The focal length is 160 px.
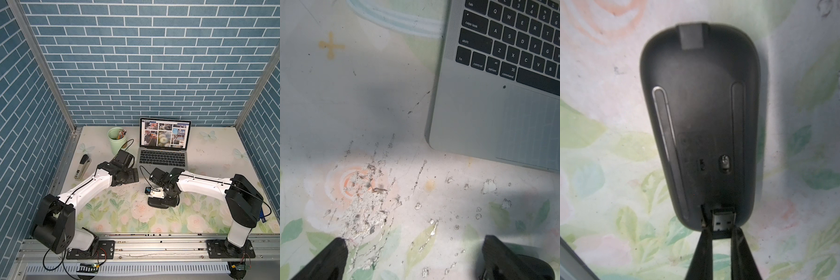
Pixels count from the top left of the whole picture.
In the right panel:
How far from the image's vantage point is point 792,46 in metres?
0.082

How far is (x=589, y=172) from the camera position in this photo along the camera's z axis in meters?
0.120

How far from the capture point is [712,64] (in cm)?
7.3

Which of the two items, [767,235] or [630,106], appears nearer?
[630,106]

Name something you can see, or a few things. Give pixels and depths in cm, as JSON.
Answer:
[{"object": "tiny black wireless mouse receiver", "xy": [721, 220], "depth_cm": 9.6}]

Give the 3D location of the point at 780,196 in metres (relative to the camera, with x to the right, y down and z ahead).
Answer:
(0.065, 0.043, 0.120)

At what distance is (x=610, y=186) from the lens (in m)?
0.124

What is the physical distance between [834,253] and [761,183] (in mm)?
123

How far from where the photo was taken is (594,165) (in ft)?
0.385

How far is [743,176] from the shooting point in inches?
3.60

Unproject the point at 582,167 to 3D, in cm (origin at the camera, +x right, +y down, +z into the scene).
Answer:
(-8.1, 1.8, 11.9)

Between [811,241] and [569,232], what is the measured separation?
218 mm

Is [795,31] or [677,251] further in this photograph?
[677,251]

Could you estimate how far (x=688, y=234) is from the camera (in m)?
0.140

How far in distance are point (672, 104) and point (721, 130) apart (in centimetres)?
2.7

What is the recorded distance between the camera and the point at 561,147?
114mm

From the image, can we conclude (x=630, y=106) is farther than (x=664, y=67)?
Yes

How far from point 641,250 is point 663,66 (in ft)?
0.498
